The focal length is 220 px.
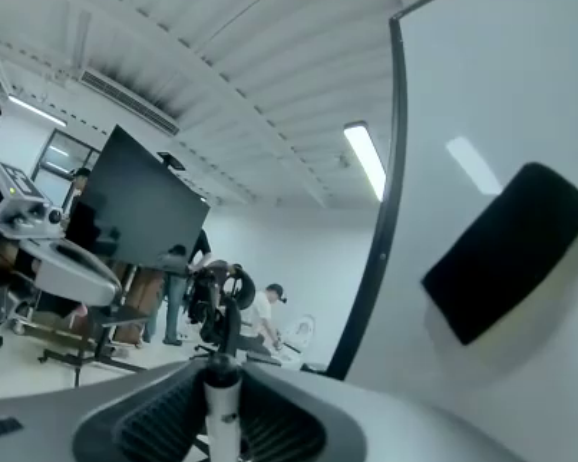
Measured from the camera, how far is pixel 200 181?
4334mm

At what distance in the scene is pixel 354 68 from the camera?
5.311 feet

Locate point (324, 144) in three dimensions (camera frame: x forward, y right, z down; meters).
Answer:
(2.687, 0.468, -1.062)

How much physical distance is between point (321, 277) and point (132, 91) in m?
3.897

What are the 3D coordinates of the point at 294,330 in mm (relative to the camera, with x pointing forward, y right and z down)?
(2934, 130, 1399)

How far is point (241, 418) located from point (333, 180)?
3.551 m

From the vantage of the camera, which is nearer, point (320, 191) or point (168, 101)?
point (168, 101)

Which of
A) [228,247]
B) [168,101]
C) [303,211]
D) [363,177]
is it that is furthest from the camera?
[228,247]

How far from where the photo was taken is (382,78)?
5.362 ft

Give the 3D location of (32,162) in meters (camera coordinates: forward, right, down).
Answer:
(2.043, -4.374, -1.417)

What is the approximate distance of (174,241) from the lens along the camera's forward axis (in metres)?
1.606

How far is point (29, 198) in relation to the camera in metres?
0.114

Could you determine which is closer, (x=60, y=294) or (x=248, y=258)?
(x=60, y=294)

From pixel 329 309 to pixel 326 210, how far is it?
5.548 ft

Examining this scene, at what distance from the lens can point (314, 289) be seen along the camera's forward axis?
344.5cm

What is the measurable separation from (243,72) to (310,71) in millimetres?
646

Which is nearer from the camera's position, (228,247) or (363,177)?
(363,177)

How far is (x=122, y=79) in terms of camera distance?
1.935m

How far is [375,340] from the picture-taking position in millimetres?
167

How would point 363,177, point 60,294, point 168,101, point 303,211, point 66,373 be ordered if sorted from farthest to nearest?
point 303,211
point 363,177
point 168,101
point 66,373
point 60,294

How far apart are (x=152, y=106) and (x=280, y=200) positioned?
2978 millimetres

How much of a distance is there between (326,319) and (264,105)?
294.3 cm

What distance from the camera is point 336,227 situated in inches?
146.33
